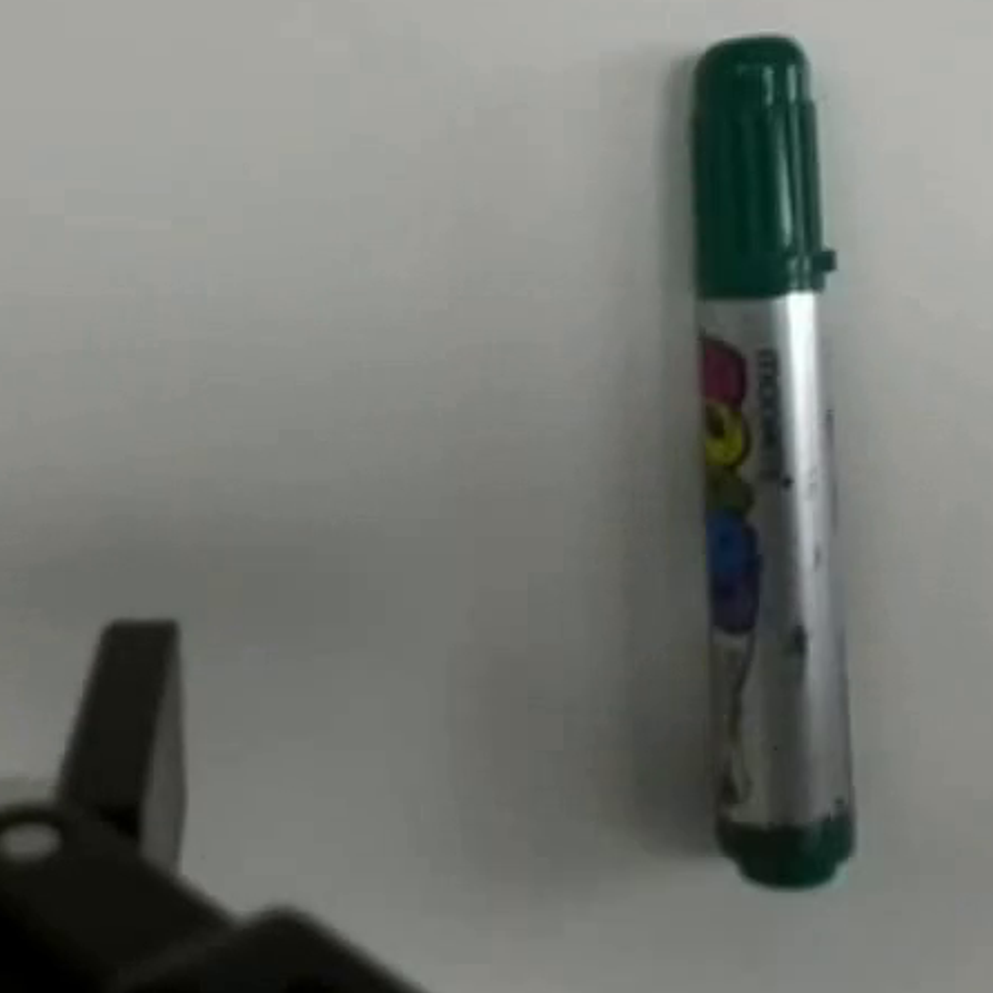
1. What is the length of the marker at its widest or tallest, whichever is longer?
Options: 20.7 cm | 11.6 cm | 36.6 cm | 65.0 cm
11.6 cm
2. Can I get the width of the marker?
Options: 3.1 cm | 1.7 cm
1.7 cm
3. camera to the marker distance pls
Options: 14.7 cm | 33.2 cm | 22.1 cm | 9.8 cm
22.1 cm
